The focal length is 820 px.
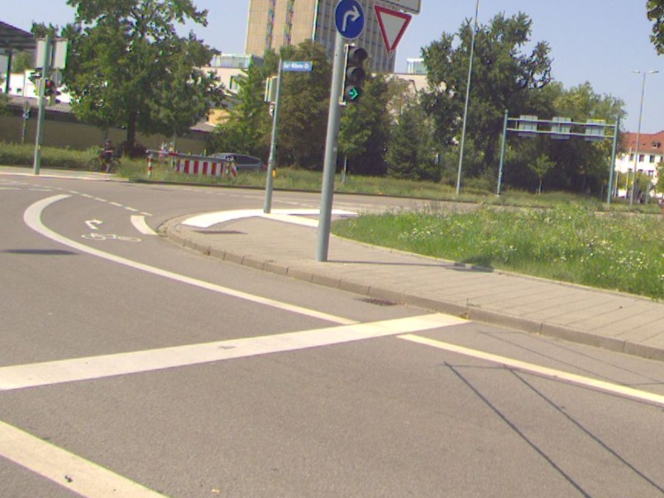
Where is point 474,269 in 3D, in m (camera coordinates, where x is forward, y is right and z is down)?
(12.99, 2.29, 0.32)

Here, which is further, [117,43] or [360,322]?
[117,43]

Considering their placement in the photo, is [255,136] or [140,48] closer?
[140,48]

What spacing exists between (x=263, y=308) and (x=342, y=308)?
102cm

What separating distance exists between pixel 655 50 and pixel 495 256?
1466cm

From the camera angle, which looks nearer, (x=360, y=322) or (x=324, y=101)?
(x=360, y=322)

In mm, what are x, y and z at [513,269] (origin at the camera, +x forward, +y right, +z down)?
(12743, 2897, 321)

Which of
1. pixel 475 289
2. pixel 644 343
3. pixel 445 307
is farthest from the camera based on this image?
pixel 475 289

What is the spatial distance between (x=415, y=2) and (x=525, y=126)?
2418 inches

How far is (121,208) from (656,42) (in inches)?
677

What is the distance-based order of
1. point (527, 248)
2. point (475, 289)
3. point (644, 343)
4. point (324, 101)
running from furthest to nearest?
point (324, 101), point (527, 248), point (475, 289), point (644, 343)

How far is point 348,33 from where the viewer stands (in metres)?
12.1

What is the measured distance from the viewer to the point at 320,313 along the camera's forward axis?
9022mm

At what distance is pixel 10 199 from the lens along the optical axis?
17.9 meters

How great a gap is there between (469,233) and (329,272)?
4.35 metres

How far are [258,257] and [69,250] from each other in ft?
8.25

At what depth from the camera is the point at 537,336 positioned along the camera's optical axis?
8.80 metres

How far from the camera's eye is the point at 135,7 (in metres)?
56.5

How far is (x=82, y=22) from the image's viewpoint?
55028mm

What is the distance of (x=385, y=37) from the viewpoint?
40.8 feet

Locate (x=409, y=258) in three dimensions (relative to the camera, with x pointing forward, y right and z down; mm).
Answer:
(13567, 1315, 151)

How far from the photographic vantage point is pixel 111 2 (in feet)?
175

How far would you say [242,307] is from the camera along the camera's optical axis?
8887mm
